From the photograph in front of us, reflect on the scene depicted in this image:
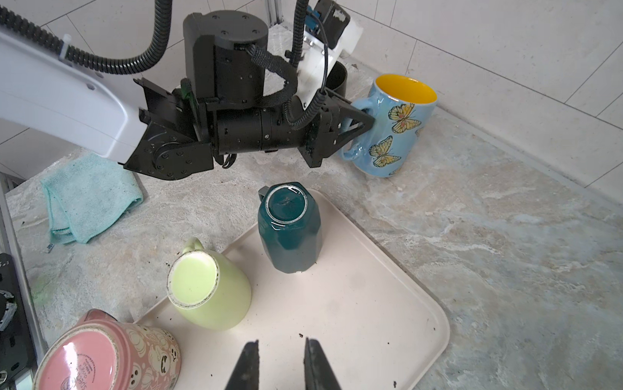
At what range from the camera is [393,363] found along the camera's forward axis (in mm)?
305

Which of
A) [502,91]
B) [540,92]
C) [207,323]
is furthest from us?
[502,91]

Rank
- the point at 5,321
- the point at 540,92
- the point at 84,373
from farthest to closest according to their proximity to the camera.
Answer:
the point at 540,92
the point at 5,321
the point at 84,373

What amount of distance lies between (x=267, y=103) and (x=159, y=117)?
0.106m

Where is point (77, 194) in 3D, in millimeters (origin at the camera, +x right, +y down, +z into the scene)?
(-423, -2, 415)

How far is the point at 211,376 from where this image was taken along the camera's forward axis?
0.293m

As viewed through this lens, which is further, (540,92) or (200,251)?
(540,92)

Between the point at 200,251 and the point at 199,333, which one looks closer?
the point at 200,251

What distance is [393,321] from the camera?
0.327 metres

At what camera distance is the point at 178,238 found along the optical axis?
0.386m

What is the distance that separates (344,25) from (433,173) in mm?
273

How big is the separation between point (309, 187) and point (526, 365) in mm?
333

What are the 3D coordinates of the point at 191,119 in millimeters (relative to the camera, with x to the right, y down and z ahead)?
(-121, -70, 246)

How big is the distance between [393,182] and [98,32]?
0.617m

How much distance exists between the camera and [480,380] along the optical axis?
0.990 ft

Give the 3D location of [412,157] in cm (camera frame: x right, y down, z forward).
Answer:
(16.5, -5.7, 46.0)

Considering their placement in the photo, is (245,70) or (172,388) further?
(172,388)

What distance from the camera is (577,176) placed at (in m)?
0.451

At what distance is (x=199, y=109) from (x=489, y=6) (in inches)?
17.07

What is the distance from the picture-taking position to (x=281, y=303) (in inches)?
13.25

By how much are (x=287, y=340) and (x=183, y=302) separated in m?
0.143

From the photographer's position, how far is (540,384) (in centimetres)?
30.2

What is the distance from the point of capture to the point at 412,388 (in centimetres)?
29.5
